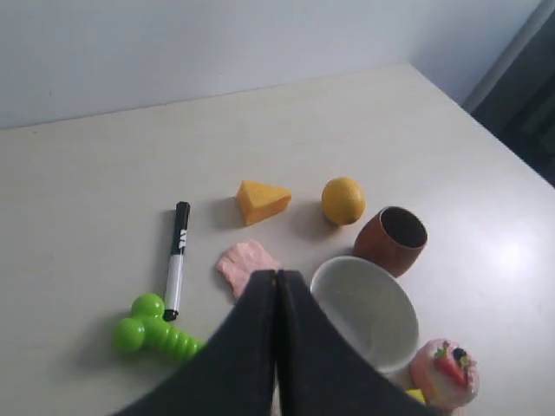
Query: What's the depth of the clay @ column 245, row 262 in this frame (metres)? Round it.
Result: Close to 0.50 m.
Query: Is it the spot at column 189, row 380 or the spot at column 416, row 205 that's farther from the camera?
Result: The spot at column 416, row 205 sits farther back.
Query: Quick one: the spot at column 521, row 291 nearer the lens than the spot at column 179, row 373?
Result: No
